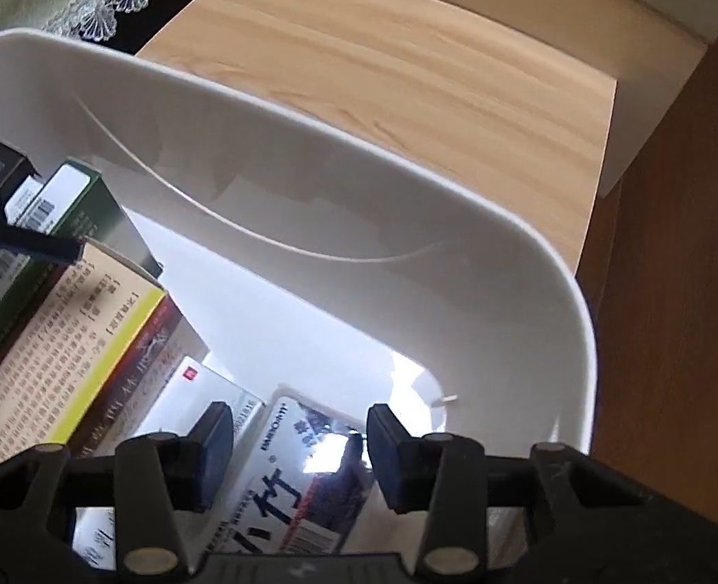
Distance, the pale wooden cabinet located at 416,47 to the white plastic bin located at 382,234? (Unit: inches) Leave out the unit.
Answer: 7.7
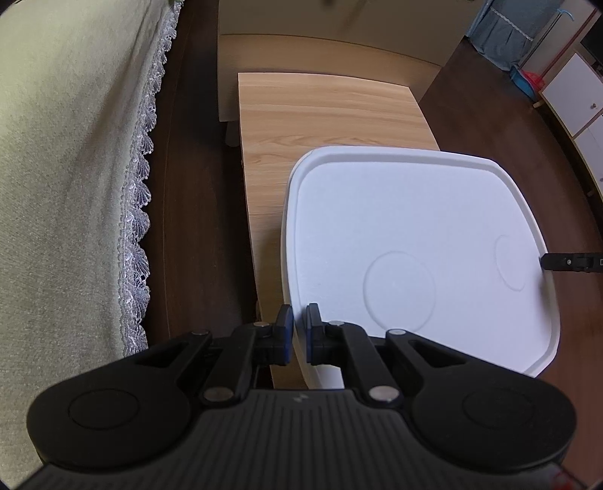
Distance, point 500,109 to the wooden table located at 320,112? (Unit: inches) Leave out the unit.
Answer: 46.0
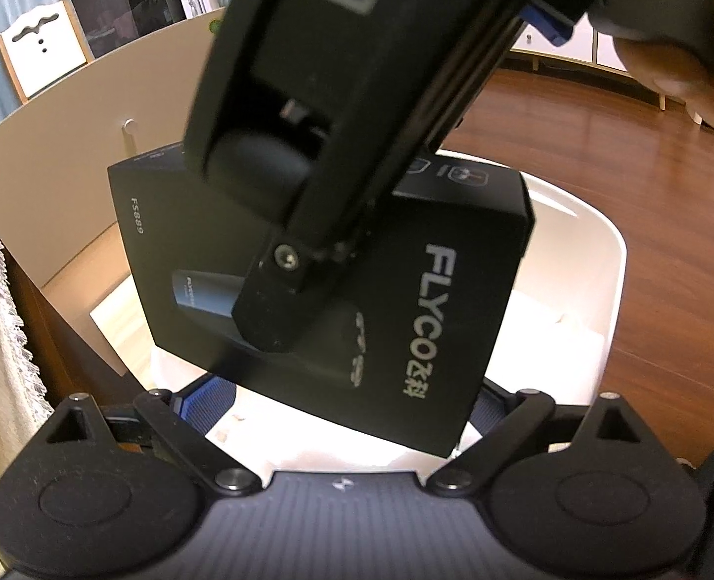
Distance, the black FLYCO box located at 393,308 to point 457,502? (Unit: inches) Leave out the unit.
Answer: 1.8
